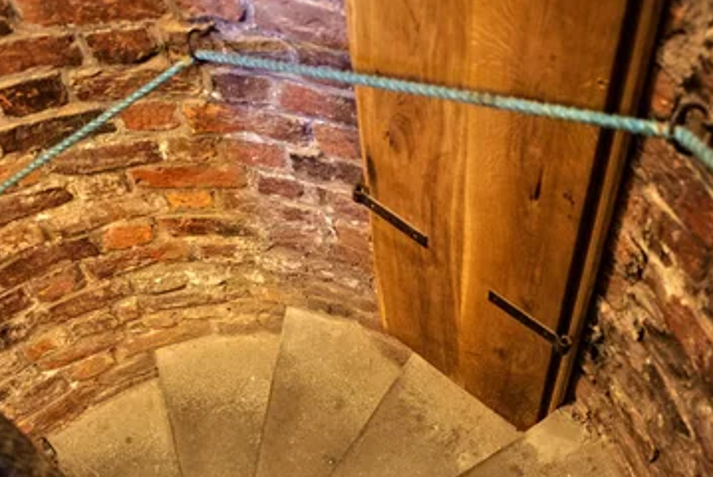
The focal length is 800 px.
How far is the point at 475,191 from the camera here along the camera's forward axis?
1527 millimetres

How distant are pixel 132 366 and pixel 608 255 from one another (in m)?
1.62

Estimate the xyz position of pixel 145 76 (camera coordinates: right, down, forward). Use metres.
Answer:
(-0.48, -0.36, 1.81)

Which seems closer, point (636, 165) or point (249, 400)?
point (636, 165)

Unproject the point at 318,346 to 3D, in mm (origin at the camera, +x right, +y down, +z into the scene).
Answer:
(-113, 322, 2362)

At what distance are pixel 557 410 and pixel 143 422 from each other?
4.26ft

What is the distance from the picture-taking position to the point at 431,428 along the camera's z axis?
2.06 metres

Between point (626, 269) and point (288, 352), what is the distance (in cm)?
115

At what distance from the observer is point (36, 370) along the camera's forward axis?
2.32 metres

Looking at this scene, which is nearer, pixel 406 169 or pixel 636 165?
pixel 636 165

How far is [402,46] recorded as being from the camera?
143cm

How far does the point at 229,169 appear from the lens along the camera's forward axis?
2050mm

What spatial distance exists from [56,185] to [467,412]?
119cm

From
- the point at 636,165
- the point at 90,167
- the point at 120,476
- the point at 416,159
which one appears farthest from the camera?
the point at 120,476

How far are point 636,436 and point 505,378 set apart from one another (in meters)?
0.34

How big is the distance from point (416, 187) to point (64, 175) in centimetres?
89

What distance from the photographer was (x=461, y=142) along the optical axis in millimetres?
1486

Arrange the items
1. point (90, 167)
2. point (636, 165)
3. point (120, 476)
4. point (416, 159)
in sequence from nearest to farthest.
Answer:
point (636, 165) → point (416, 159) → point (90, 167) → point (120, 476)

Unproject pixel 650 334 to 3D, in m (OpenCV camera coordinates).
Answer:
(0.55, 0.18, 1.49)

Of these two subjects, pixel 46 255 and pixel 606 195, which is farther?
pixel 46 255

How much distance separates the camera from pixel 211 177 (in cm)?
207

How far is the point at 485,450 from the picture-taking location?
6.62 feet

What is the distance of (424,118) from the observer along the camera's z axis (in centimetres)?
153
